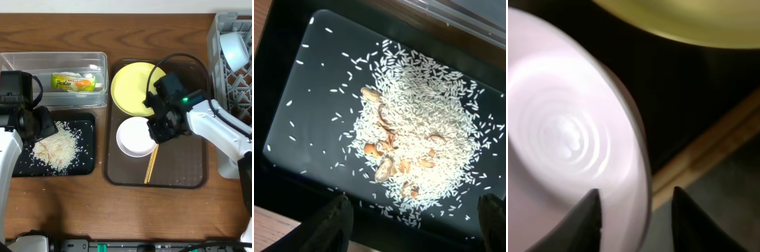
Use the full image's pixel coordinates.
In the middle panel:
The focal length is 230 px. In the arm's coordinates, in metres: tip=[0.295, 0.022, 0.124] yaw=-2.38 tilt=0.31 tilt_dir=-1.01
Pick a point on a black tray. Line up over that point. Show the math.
Black tray: pixel (281, 106)
Spot straight below the gripper: (403, 142)
Gap right in the picture ≈ -0.115 m
Gap up in the picture ≈ 0.033 m
Picture right, in the arm's axes = (cos(yaw), sin(yaw)) = (cos(-2.38), sin(-2.38)) = (-0.724, -0.690)
Picture up, in the arm's axes = (-sin(yaw), cos(yaw)) = (0.690, -0.724)
Move = gap right * picture right + gap up * picture up = -0.115 * (-0.724, -0.690) + 0.033 * (0.690, -0.724) = (0.106, 0.055) m
Goal = tip + move = (0.295, 0.022) + (0.106, 0.055) = (0.401, 0.077) m
Length of the move = sqrt(0.106^2 + 0.055^2) = 0.119 m
Lined up already (within 0.02 m)? 0.119 >= 0.02, so no
